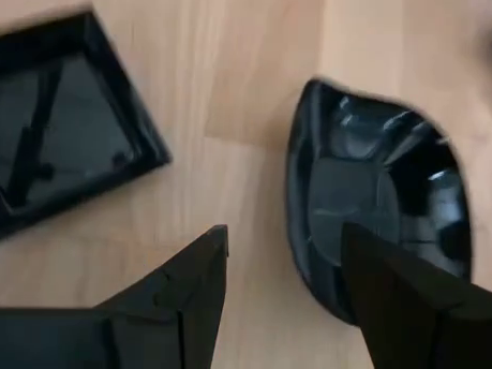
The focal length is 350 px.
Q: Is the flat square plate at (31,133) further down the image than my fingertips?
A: no
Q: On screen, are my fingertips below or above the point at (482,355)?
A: above
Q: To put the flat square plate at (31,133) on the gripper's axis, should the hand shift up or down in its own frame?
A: up
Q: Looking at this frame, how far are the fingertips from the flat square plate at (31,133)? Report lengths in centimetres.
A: 8.8 centimetres
